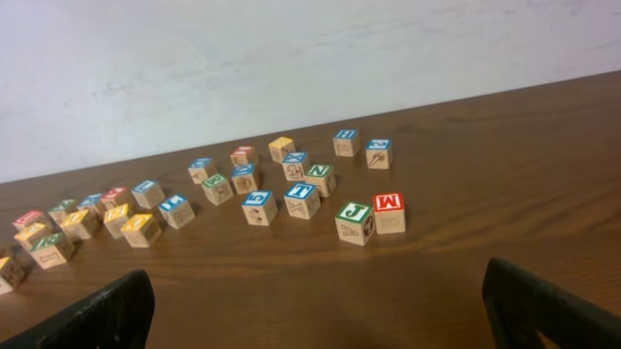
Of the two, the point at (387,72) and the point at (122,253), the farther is the point at (387,72).
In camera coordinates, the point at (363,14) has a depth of 0.522 meters.
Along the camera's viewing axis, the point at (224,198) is 0.459 meters out.
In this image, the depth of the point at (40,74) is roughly 0.592 meters.
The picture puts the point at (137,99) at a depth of 0.610 meters.
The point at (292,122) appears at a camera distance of 0.624 meters.
